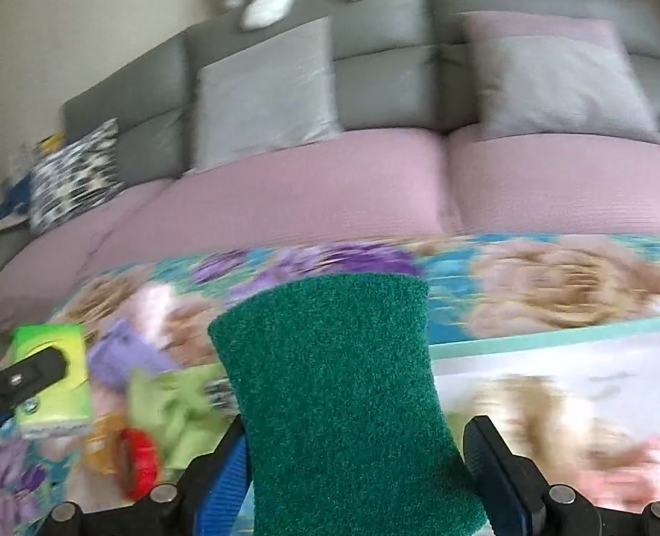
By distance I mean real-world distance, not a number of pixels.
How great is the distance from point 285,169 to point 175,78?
783 millimetres

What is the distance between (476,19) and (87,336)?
989mm

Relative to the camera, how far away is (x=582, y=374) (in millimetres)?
204

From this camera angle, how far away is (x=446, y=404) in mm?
221

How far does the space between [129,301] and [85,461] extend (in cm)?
16.6

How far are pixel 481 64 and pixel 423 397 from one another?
2.688ft

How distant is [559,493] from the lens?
6.1 cm

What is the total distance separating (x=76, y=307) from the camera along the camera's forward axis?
0.479 metres

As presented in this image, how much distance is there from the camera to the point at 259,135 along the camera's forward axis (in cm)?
83.2

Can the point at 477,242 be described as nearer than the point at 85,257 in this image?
Yes

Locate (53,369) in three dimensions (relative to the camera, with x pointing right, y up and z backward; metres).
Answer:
(-0.148, -0.046, -0.151)

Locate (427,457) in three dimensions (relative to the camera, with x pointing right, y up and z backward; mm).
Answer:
(27, -53, -91)

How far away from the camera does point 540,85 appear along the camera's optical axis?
593 mm

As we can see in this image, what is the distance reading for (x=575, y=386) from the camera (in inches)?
7.86

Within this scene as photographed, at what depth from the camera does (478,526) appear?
8.0cm

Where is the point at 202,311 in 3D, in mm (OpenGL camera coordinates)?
(-140, -44, -387)

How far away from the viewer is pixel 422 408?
3.87 inches

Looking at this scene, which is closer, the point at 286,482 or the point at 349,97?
the point at 286,482

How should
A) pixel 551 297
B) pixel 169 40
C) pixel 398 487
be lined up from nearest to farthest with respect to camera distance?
pixel 398 487, pixel 551 297, pixel 169 40

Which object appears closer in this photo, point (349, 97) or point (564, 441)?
point (564, 441)

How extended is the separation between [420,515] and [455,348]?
156 millimetres

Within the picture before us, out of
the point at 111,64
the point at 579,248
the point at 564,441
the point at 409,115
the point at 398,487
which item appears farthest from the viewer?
the point at 111,64

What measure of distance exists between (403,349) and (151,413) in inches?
8.76
